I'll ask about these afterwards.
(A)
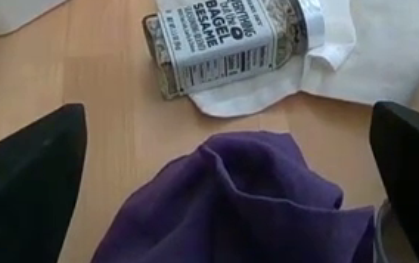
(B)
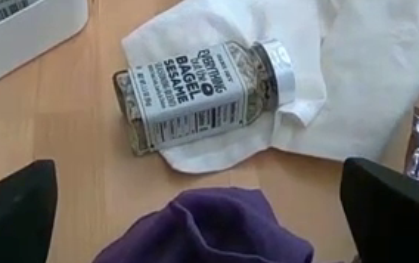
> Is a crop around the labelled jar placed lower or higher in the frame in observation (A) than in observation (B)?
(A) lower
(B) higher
(B) higher
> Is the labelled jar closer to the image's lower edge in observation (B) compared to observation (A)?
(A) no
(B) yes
(B) yes
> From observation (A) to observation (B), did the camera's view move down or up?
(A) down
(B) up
(B) up
